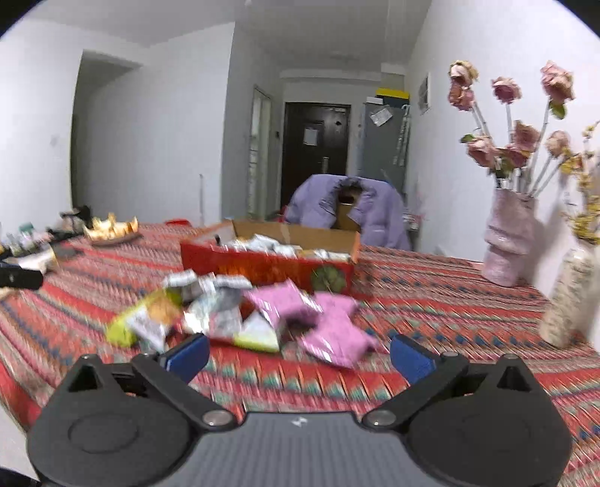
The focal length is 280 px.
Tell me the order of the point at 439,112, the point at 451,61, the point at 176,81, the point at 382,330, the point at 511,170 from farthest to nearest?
1. the point at 176,81
2. the point at 439,112
3. the point at 451,61
4. the point at 511,170
5. the point at 382,330

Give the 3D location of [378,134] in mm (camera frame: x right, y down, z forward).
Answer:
(855, -1525, 2776)

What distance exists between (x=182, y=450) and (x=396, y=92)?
356.9 centimetres

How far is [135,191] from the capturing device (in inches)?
121.32

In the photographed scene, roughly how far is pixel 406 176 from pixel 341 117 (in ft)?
7.530

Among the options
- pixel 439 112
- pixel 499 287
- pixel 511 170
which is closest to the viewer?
pixel 511 170

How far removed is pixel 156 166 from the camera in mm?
2912

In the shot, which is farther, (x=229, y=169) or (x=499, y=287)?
(x=229, y=169)

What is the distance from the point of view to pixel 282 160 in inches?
188.40

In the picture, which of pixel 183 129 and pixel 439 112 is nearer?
pixel 439 112

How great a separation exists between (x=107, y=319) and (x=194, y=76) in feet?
10.641

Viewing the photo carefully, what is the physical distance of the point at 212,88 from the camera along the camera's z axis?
2479mm

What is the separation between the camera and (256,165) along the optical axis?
3.984m

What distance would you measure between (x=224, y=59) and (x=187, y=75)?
0.488 metres

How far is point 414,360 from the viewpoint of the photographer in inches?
4.14

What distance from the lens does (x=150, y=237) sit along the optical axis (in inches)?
29.82

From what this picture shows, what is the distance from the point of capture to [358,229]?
1.369m

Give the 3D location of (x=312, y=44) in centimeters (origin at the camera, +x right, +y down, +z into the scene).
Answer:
(13.7, -304.1, 282.0)

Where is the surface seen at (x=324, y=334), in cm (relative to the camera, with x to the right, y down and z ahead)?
(2.7, 7.7, 33.0)

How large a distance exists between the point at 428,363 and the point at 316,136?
198.90 inches

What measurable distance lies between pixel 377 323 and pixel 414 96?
2896 millimetres

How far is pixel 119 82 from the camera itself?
254.9 centimetres
